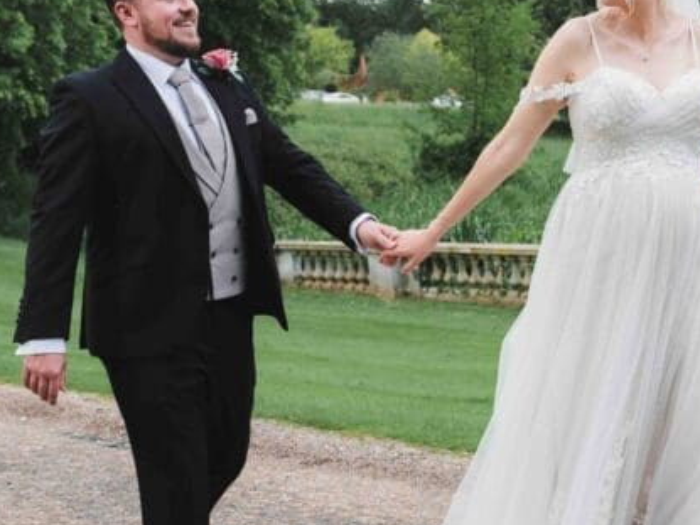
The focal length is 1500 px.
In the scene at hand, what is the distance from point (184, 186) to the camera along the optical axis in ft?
15.5

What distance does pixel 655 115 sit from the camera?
4.71 meters

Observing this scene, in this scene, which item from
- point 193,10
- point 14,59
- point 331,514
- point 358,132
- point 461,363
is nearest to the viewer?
point 193,10

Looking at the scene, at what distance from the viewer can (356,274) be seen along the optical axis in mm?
22381

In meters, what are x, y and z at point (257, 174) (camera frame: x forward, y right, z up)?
(4.91, -0.30, 0.29)

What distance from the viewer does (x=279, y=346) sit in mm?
15033

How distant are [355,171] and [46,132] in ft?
113

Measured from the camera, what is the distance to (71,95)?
470 centimetres

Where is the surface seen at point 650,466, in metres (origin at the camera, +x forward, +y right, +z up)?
(4.78, 0.96, -0.65)

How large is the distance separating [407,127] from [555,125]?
1945 centimetres

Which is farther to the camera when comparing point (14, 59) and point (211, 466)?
point (14, 59)

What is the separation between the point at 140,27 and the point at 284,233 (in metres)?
20.4

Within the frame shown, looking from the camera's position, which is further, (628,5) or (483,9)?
(483,9)

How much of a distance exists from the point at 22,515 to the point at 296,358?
279 inches

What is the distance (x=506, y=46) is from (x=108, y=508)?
98.0 ft

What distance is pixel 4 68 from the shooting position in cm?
2631

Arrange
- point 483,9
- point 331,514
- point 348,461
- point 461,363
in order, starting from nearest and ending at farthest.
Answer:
1. point 331,514
2. point 348,461
3. point 461,363
4. point 483,9

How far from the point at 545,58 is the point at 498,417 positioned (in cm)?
119

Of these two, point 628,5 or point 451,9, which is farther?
point 451,9

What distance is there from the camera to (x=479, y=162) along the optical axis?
5131mm

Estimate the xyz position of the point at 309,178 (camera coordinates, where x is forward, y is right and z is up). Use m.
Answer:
(5.16, -0.14, 0.29)

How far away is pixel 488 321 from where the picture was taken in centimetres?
1874

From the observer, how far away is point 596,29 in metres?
4.88
